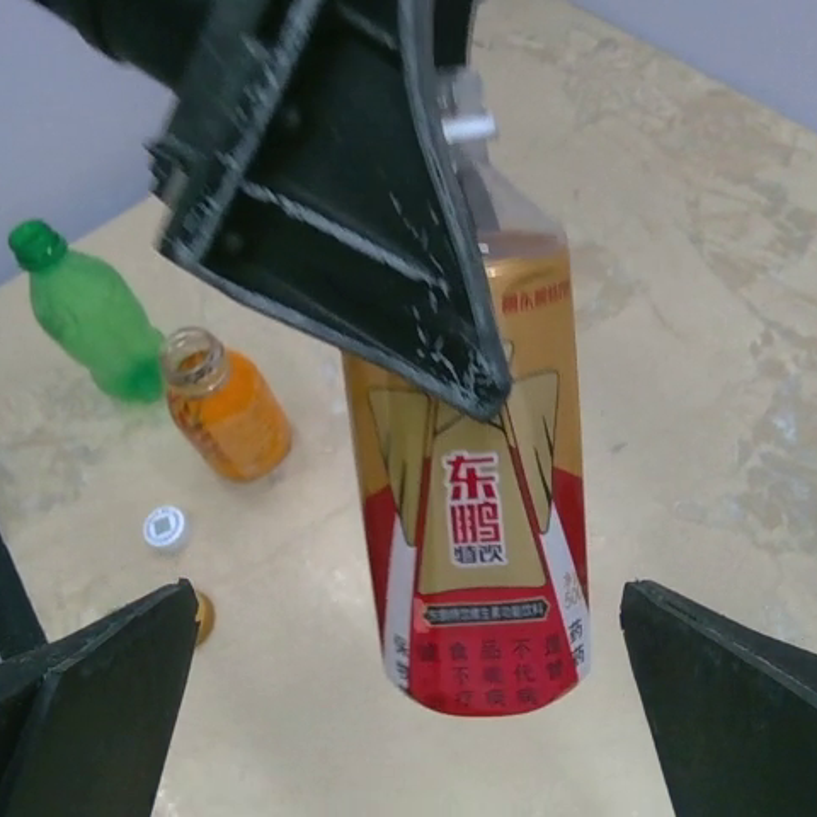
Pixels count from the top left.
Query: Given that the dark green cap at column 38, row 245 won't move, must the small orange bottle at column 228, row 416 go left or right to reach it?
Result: Left.
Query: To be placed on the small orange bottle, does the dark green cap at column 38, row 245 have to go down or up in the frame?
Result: Down.
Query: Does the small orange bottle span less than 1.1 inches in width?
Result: No.
